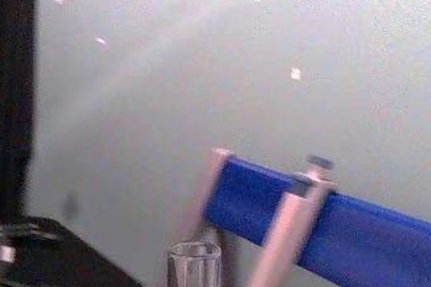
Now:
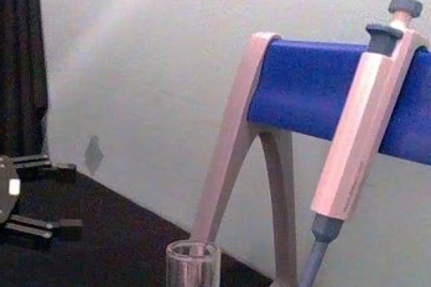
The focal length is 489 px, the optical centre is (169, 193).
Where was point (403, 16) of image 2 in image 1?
[317, 169]
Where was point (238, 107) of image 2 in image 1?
[197, 207]
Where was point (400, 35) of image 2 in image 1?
[315, 184]
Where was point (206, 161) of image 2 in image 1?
[170, 231]
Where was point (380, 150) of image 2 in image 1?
[299, 263]
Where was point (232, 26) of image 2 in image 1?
[201, 123]
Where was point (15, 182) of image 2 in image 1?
[8, 249]
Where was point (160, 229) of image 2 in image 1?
out of view
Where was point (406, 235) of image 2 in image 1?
out of view
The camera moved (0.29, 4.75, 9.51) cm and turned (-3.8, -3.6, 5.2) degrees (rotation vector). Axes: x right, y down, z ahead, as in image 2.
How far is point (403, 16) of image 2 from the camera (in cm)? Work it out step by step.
In image 1: (317, 169)
Lens distortion: small
Corrected for the turn = (317, 169) rotated by (3.8, 3.6, -5.2) degrees = (348, 120)
Shift in y = 120 - 16 = 104 px
Pixels from centre = 120 - 193 = -73 px
Depth = (focal length * move down - pixels from centre * move ahead) / shift = (489 * 4.75 - (-73) * 9.51) / 104 = (2322.75 - (-694.23)) / 104 = 3016.98 / 104 = 29.0 cm
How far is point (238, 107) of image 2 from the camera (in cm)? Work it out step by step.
In image 1: (197, 207)
Lens distortion: small
Corrected for the turn = (197, 207) rotated by (3.8, 3.6, -5.2) degrees = (228, 171)
Shift in y = 171 - 107 = 64 px
Pixels from centre = 171 - 193 = -22 px
Depth = (focal length * move down - pixels from centre * move ahead) / shift = (489 * 4.75 - (-22) * 9.51) / 64 = (2322.75 - (-209.22)) / 64 = 2531.97 / 64 = 39.6 cm
